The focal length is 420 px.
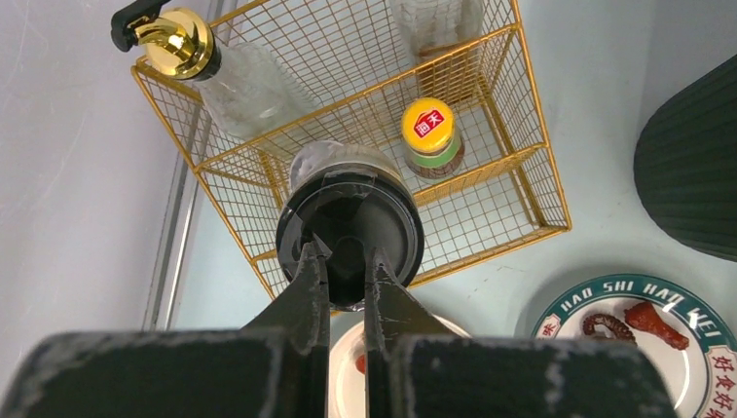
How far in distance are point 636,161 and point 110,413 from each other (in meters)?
0.517

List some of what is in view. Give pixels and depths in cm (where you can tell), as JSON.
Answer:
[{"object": "black-capped bottle", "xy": [350, 206], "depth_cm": 16.1}, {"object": "gold pump cap", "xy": [177, 40], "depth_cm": 20.0}, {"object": "wire basket", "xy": [517, 175]}]

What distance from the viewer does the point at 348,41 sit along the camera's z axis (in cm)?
49.6

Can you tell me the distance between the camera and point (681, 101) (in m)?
0.380

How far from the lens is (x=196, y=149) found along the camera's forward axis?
544 mm

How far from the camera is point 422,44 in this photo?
0.278m

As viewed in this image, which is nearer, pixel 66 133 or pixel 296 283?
pixel 296 283

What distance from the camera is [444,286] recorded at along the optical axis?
1.565 feet

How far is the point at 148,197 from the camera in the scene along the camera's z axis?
535mm

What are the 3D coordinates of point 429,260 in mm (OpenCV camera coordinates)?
(69, 59, 481)

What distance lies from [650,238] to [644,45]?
0.207m

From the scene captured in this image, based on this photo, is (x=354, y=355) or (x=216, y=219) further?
(x=216, y=219)

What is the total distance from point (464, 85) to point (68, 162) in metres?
0.397

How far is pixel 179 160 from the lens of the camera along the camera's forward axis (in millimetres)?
550

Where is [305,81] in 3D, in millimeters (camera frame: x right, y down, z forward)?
(-76, -153, 497)

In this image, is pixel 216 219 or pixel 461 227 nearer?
pixel 461 227

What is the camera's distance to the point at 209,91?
9.74 inches

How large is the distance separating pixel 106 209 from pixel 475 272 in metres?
0.426
